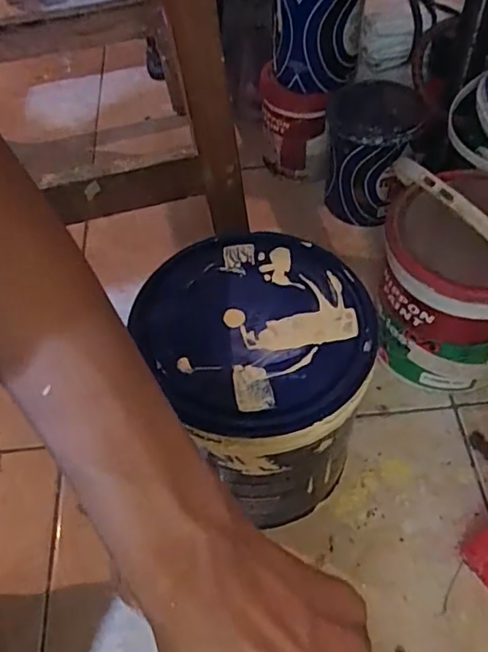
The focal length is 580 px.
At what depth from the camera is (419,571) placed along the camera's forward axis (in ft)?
1.634

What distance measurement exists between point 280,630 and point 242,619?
17 millimetres

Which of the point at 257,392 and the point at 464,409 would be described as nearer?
the point at 257,392

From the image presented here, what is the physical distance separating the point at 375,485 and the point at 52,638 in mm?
307

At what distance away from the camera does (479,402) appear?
584 millimetres

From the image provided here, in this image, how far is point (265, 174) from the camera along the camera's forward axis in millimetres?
785

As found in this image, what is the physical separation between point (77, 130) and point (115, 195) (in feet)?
1.266

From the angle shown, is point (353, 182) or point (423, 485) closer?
point (423, 485)

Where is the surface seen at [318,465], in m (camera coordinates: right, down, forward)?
(0.056, 0.104, 0.437)

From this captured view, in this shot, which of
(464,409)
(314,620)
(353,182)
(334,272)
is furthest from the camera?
(353,182)

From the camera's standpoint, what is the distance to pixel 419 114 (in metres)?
0.611

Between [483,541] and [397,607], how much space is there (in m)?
0.091

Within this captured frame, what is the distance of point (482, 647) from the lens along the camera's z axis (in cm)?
46.4

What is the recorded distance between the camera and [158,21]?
0.725m

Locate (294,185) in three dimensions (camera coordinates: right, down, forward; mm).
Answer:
(68, -189, 782)

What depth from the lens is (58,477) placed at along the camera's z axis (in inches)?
22.19

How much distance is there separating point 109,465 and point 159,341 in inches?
7.23

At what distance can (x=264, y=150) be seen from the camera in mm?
775

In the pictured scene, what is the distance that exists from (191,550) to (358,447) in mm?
352

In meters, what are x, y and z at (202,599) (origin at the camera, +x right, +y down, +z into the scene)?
(-0.017, 0.111, 0.236)

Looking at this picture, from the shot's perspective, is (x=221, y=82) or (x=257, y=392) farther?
(x=221, y=82)

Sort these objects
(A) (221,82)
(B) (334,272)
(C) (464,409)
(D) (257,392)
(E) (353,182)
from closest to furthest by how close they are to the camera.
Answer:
(D) (257,392), (B) (334,272), (A) (221,82), (C) (464,409), (E) (353,182)

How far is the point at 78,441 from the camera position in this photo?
22.5cm
